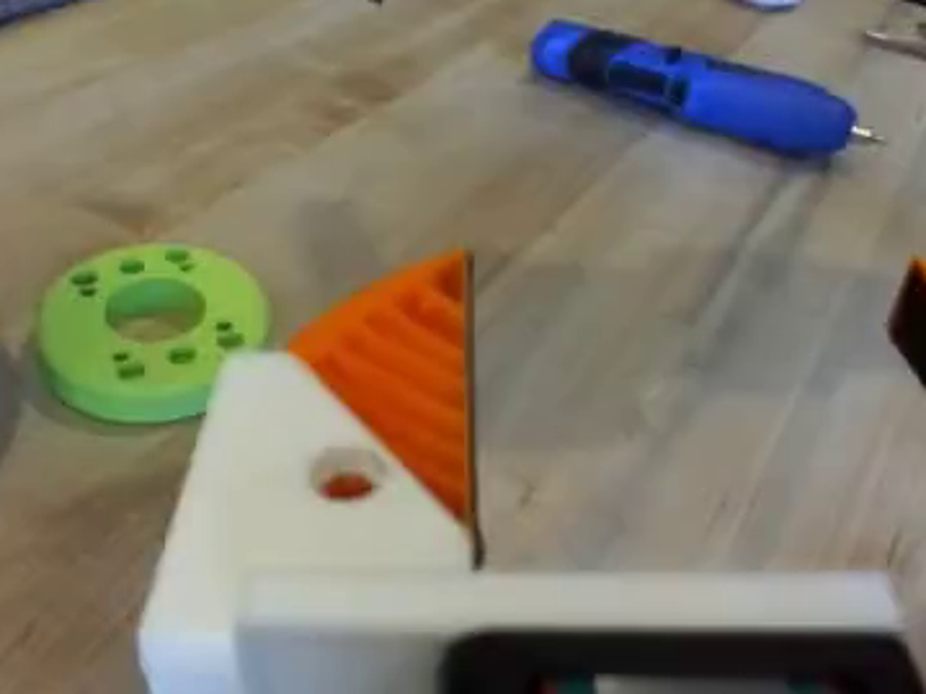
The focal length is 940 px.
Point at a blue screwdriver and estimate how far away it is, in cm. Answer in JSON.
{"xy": [741, 101], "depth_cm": 57.2}
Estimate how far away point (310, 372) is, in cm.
12.9
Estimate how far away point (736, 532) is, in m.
0.352
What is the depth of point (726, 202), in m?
0.539
